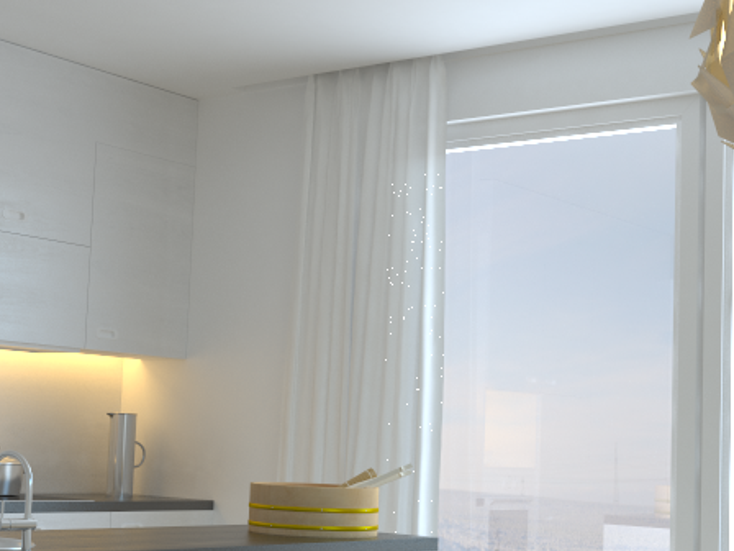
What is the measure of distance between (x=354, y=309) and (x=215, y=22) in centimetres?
124

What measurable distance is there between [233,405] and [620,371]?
5.69 ft

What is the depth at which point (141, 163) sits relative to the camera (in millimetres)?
6122

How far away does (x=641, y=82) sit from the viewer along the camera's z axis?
16.9ft

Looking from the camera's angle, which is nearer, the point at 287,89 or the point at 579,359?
the point at 579,359

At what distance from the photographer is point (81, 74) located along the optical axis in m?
5.86

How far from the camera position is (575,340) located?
5300 mm

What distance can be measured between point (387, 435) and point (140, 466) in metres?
1.42

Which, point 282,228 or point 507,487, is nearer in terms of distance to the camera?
point 507,487

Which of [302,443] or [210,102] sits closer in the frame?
[302,443]

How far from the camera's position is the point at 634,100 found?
5.22 meters

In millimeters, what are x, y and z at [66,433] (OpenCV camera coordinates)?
(-1306, 687, 6226)

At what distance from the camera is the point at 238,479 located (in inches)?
238

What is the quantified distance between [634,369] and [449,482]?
2.85 feet

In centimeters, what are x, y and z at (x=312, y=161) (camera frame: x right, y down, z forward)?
(-23, -47, 594)

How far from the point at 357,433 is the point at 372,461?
12 cm

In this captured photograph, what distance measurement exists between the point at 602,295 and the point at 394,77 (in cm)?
121

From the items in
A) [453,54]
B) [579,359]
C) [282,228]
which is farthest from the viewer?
[282,228]

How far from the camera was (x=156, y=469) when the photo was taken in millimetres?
6321

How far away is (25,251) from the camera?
5581mm

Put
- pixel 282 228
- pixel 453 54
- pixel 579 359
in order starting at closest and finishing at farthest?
pixel 579 359 → pixel 453 54 → pixel 282 228

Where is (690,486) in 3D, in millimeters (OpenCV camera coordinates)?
(1089, 712, 4949)

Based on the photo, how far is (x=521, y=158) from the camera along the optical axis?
5.53m
